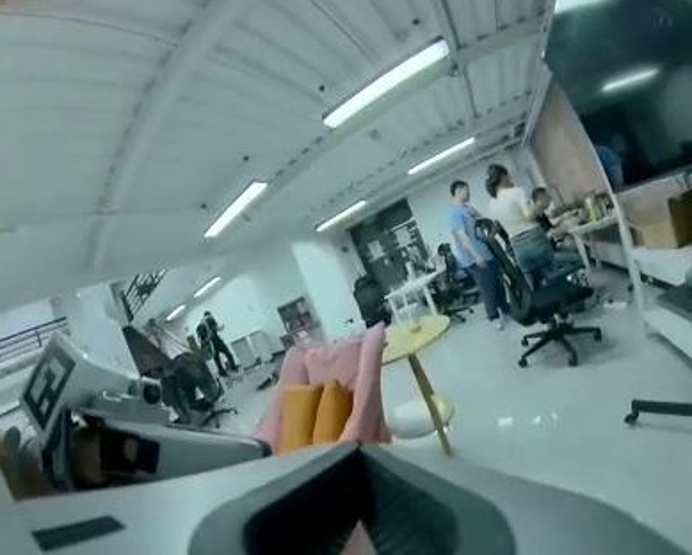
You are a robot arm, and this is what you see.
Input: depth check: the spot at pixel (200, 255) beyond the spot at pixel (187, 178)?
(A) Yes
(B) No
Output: A
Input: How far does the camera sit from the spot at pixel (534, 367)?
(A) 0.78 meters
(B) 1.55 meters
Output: B
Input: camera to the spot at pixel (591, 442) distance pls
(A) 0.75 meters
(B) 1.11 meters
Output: A
